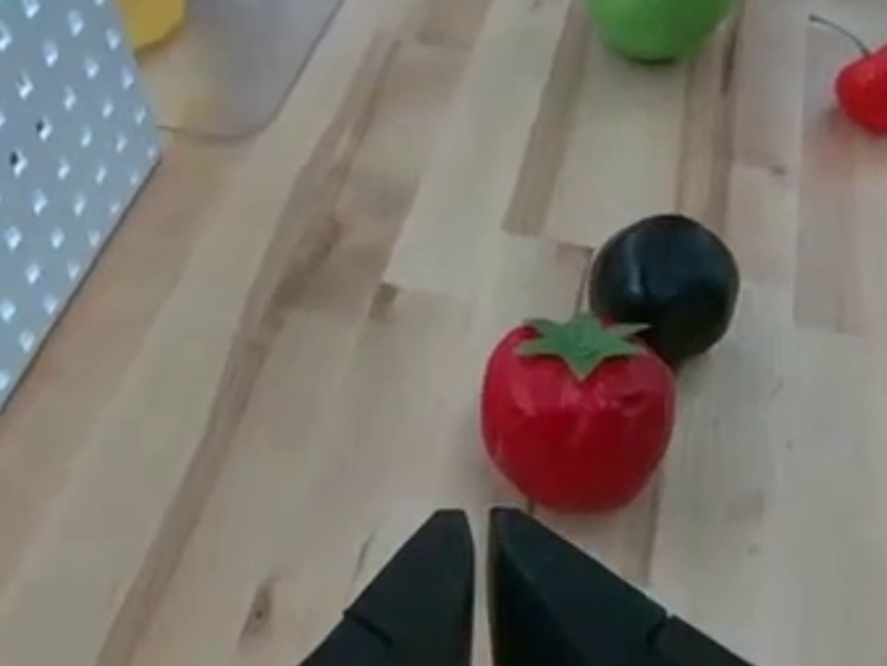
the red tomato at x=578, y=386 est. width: 6 cm
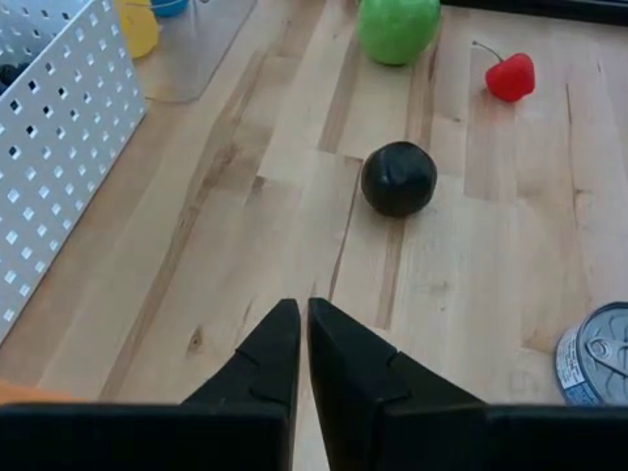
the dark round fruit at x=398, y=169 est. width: 5 cm
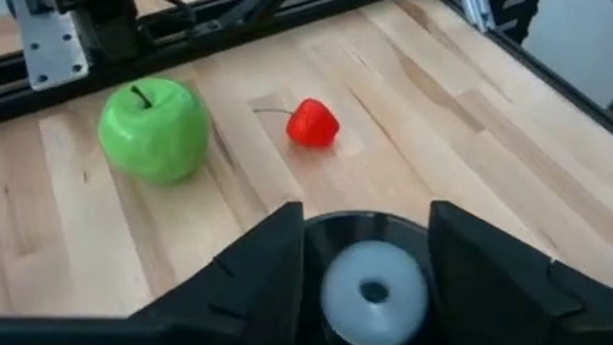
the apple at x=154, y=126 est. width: 8 cm
